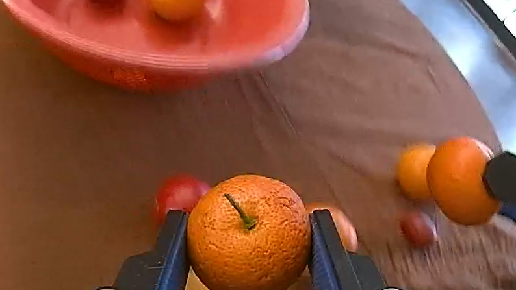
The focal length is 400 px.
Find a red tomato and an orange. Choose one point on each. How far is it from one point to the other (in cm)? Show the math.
Red tomato: at (182, 189), depth ~ 17.0 cm
Orange: at (251, 224), depth ~ 10.5 cm
Gap in the image plane ~ 2.9 cm
Depth gap = 17.0 - 10.5 = 6.5 cm
Distance = sqrt(gap in the image plane**2 + depth gap**2) = sqrt(2.9**2 + 6.5**2) = 7.1 cm
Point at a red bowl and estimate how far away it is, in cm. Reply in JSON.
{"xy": [254, 19], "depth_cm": 26.0}
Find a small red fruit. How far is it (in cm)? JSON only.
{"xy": [416, 224], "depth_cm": 22.4}
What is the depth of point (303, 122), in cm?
25.9
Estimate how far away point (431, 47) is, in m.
0.412
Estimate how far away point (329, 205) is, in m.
0.225
